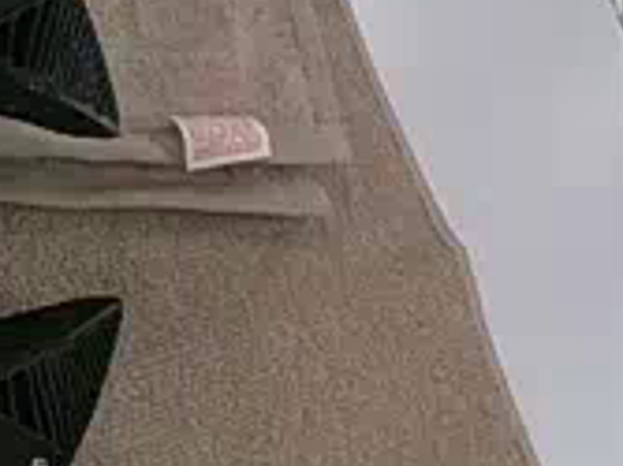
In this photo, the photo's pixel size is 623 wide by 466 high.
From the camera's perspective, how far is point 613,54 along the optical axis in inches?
18.46

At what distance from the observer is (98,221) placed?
264 mm

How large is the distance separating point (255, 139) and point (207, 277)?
0.052 metres

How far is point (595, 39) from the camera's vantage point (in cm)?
46.2

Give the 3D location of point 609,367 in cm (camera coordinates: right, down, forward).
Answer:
(13.7, 6.2, 36.1)

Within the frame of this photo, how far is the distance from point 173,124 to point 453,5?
0.610 feet

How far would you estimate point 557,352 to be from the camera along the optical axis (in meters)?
0.346

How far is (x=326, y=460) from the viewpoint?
10.72 inches

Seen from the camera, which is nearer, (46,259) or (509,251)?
(46,259)

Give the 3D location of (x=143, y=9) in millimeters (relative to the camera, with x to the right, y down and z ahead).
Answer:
(-58, -79, 292)

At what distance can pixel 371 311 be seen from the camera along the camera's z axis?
302 mm

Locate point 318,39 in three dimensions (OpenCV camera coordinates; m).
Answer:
(0.004, -0.080, 0.332)

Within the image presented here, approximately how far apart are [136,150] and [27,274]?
0.166 feet

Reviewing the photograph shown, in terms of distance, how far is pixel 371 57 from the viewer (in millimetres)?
345

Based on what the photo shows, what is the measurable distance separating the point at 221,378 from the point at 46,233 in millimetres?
70

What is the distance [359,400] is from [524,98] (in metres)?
0.194

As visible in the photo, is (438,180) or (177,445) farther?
(438,180)

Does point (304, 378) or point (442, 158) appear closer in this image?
point (304, 378)

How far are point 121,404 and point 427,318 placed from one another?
12.2 centimetres

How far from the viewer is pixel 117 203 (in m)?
0.263

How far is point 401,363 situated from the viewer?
0.301m
